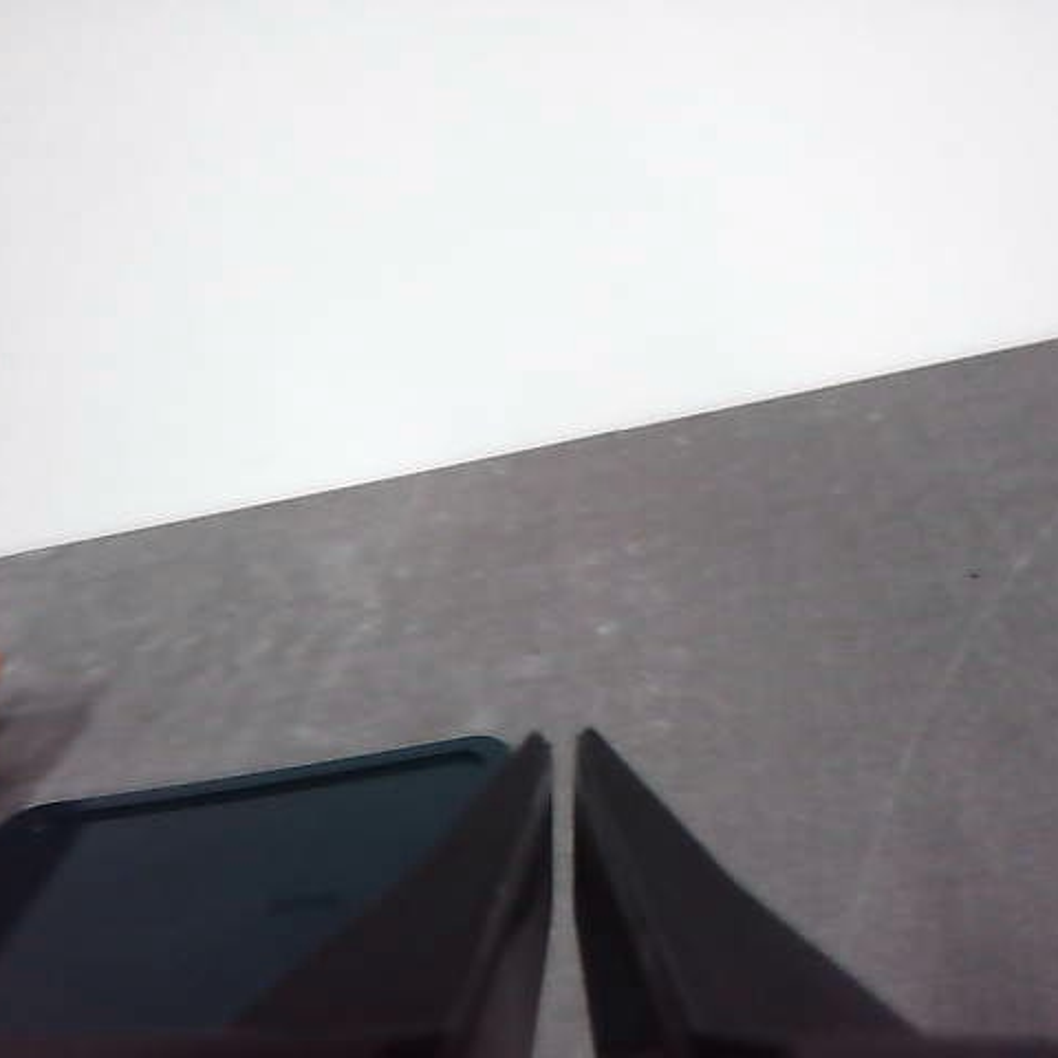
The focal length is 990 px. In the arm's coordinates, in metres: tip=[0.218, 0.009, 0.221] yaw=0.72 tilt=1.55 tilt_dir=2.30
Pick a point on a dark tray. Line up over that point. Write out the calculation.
Dark tray: pixel (212, 884)
Where the gripper would land: below the picture
Gap right in the picture ~ -0.205 m
Gap up in the picture ~ 0.230 m
Picture right, in the arm's axes = (cos(yaw), sin(yaw)) = (cos(0.72), sin(0.72)) = (0.752, 0.659)
Picture up, in the arm's axes = (-sin(yaw), cos(yaw)) = (-0.659, 0.752)
Move = gap right * picture right + gap up * picture up = -0.205 * (0.752, 0.659) + 0.230 * (-0.659, 0.752) = (-0.306, 0.038) m
Target = tip + move = (0.218, 0.009) + (-0.306, 0.038) = (-0.088, 0.047) m
Length of the move = sqrt((-0.306)**2 + 0.038**2) = 0.308 m
Lined up before moving (within 0.02 m)? 0.308 >= 0.02, so no
